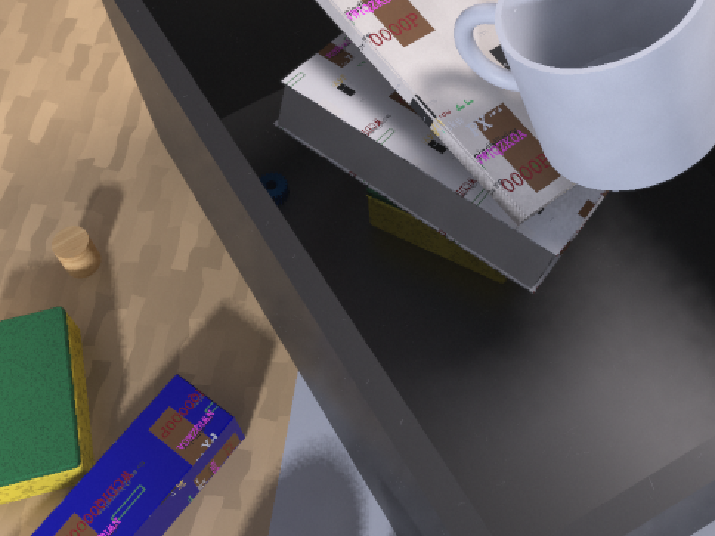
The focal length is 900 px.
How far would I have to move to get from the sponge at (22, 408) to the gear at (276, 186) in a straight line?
210 millimetres.

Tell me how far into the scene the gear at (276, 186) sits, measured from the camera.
587 millimetres.

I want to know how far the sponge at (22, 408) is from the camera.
502 millimetres.

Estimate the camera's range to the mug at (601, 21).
467 millimetres.

